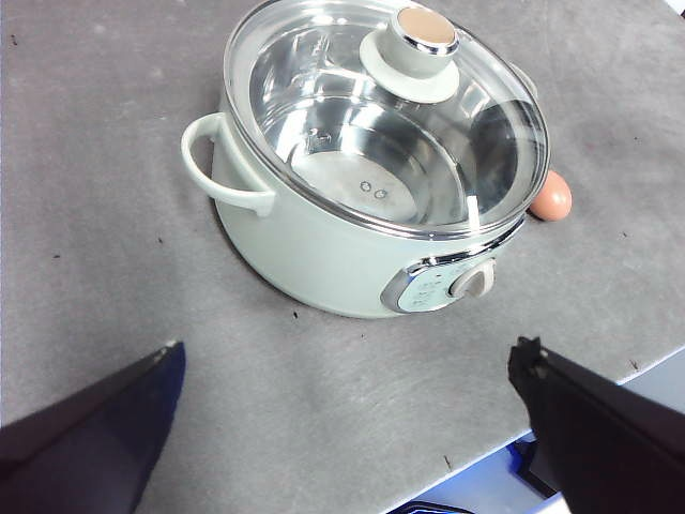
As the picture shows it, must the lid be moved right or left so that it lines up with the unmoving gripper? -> Left
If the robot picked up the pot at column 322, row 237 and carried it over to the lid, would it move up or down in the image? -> Up
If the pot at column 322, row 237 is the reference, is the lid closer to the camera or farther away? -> Farther
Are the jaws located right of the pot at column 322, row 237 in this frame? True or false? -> True
